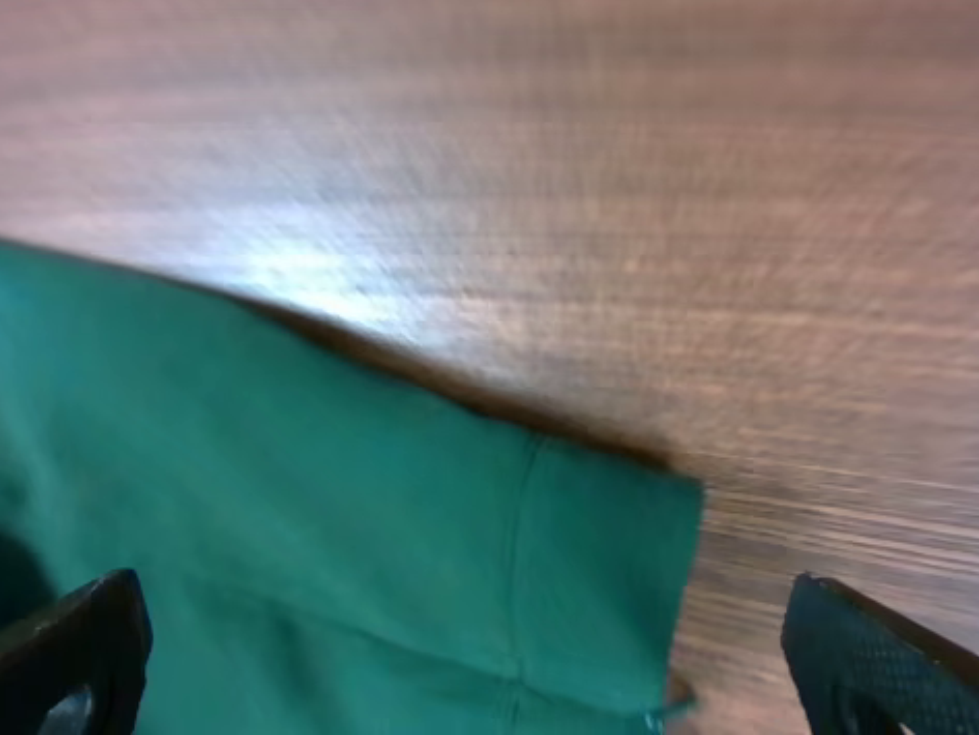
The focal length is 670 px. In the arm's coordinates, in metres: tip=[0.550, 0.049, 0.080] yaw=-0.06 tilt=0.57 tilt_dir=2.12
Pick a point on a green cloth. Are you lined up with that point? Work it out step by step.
Green cloth: at (412, 566)
Where the gripper would land: (592, 505)
Offset right in the image ≈ -0.051 m
Offset up in the image ≈ -0.021 m
Image right, in the arm's axes = (cos(yaw), sin(yaw)) = (cos(-0.06), sin(-0.06)) = (0.998, -0.060)
Image up, in the arm's axes = (-sin(yaw), cos(yaw)) = (0.060, 0.998)
Move = offset right * image right + offset up * image up = -0.051 * (0.998, -0.060) + (-0.021) * (0.060, 0.998) = (-0.052, -0.018) m
New position = tip + move = (0.550, 0.049) + (-0.052, -0.018) = (0.498, 0.031) m
Distance to move = sqrt((-0.052)^2 + (-0.018)^2) = 0.055 m
Lined up (within 0.02 m)? 0.055 >= 0.02, so no
